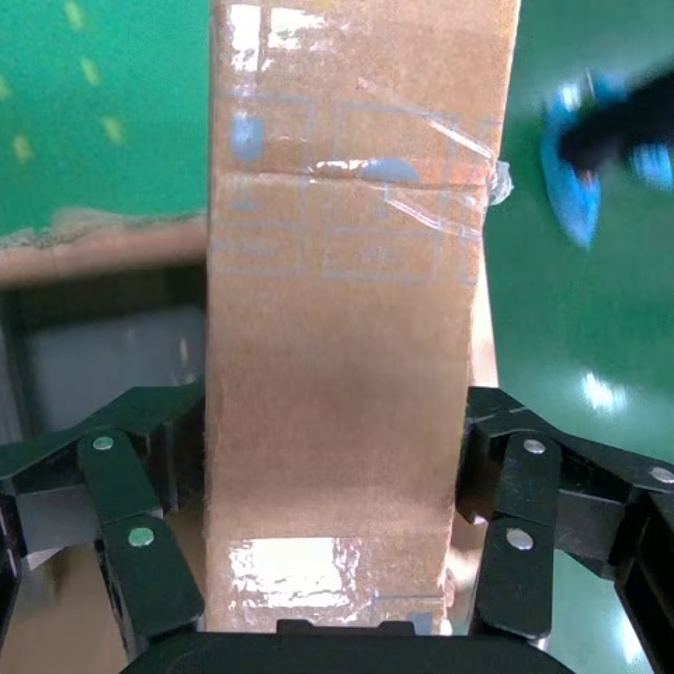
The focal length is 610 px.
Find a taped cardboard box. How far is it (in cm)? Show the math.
Location: (340, 281)
Edges: (208, 313), (471, 317)
Size in pixels = √((471 - 208)² + (317 - 313)²) = 263 px
Real size ≈ 5.1 cm
Depth = focal length · real size / size in pixels = 610 · 5.1 / 263 = 11.8 cm
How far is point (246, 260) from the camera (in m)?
0.112
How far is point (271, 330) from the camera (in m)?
0.115
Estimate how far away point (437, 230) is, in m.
0.115
